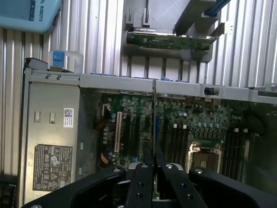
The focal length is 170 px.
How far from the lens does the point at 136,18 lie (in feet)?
1.230

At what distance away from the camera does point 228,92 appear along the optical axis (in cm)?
22.4

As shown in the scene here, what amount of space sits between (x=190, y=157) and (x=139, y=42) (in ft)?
0.891

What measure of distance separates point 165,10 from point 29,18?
284 millimetres

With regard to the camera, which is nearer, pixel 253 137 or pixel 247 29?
pixel 253 137

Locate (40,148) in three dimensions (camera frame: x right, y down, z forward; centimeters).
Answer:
(-13.0, 5.7, 22.5)

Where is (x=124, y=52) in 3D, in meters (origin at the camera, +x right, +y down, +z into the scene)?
(-0.031, -0.120, 0.384)

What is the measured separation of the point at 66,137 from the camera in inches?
8.91

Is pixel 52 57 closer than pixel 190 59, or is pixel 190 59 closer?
pixel 52 57

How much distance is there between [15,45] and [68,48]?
118mm

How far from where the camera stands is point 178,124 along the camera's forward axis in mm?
370

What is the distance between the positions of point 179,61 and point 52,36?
11.47 inches

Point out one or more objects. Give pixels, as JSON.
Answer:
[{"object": "ram", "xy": [154, 112]}]

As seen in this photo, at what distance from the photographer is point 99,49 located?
1.256 ft

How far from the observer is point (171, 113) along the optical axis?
14.77 inches

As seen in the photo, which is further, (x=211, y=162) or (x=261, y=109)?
(x=211, y=162)

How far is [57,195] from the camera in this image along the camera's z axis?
0.078 metres

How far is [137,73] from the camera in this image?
0.389 m
